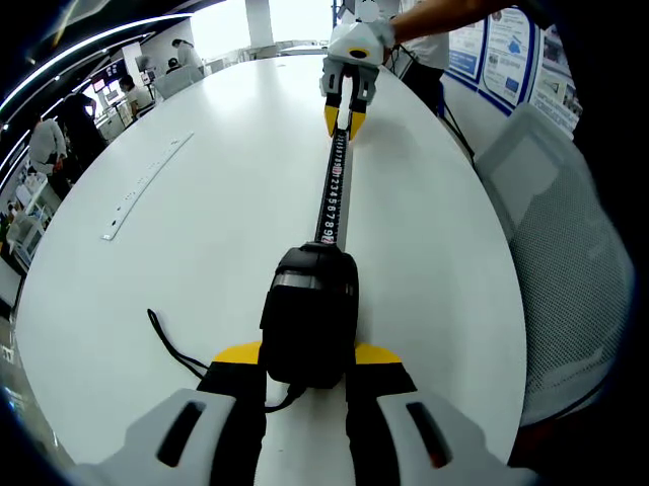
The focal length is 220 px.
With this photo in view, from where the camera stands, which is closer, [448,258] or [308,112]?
[448,258]

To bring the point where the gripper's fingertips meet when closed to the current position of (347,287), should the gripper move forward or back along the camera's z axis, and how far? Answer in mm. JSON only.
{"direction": "back", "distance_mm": 23}

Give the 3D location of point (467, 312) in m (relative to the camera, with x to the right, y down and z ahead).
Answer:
(0.146, 0.065, 0.161)

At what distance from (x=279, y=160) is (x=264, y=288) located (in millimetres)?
189

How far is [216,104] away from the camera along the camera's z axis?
0.482 m

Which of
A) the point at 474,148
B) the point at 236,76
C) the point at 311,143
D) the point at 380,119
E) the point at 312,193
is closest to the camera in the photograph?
the point at 312,193

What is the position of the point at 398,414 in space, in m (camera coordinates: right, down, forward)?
(0.026, 0.053, 0.047)

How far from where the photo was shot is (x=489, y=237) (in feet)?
0.681

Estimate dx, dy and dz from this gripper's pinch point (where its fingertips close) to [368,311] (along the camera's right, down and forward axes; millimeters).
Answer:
(40, -4, 53)

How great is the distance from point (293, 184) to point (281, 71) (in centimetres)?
87.9

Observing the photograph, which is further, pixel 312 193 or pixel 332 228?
pixel 312 193

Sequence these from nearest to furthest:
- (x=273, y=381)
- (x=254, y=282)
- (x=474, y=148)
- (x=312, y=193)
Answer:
(x=273, y=381) → (x=254, y=282) → (x=312, y=193) → (x=474, y=148)

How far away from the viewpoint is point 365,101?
265 millimetres

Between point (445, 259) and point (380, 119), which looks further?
point (380, 119)

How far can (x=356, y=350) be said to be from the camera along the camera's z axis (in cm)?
9.4

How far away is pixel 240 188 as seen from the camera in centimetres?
25.2

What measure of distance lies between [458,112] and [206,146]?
2635 millimetres

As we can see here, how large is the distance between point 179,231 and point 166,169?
0.179 m

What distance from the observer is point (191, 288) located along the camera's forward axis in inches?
7.04

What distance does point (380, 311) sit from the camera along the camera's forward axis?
16.8 cm

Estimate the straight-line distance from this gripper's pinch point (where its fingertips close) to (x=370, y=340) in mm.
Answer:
59

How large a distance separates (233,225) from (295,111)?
0.317m

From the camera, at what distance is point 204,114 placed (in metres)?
0.440

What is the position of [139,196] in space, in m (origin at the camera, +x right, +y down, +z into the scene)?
(-0.299, -0.082, 0.262)

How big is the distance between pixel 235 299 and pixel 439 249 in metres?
0.207

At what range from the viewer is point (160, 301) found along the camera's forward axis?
17.0 centimetres

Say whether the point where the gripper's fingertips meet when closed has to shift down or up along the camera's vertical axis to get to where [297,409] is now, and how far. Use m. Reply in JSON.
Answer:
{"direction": "down", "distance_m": 0.065}
